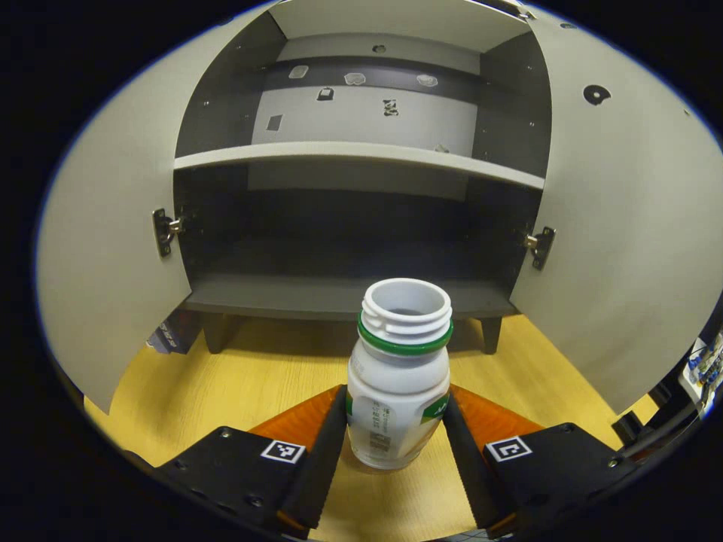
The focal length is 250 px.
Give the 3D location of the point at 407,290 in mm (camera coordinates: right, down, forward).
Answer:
(20, 10, 103)

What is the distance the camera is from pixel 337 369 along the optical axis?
1.084 ft

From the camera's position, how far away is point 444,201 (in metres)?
0.465

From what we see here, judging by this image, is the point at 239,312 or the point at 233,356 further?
the point at 233,356

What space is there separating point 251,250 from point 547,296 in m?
0.450

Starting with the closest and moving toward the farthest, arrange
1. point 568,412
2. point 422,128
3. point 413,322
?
point 413,322 → point 568,412 → point 422,128

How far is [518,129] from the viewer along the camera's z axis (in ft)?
0.870

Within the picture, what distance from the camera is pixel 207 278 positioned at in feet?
0.979

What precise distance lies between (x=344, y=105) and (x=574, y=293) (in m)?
0.546

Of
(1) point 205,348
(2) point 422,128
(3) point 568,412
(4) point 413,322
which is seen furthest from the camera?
(2) point 422,128

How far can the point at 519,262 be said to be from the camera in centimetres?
27.6

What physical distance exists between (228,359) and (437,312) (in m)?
0.367

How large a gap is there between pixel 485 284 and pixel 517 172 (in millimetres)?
192

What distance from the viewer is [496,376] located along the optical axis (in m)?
0.299

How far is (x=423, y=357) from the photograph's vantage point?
0.261ft

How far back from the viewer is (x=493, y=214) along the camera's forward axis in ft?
1.140

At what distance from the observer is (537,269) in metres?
0.236

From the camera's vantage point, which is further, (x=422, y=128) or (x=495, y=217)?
(x=422, y=128)

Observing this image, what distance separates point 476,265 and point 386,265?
16.1cm

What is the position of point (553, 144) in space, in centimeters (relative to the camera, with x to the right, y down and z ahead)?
(23.0, -18.5, 18.8)

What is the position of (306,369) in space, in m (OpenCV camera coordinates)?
(-0.086, 0.164, 0.323)

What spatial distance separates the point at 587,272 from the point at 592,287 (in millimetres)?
18

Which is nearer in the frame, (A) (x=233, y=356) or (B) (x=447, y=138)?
(A) (x=233, y=356)
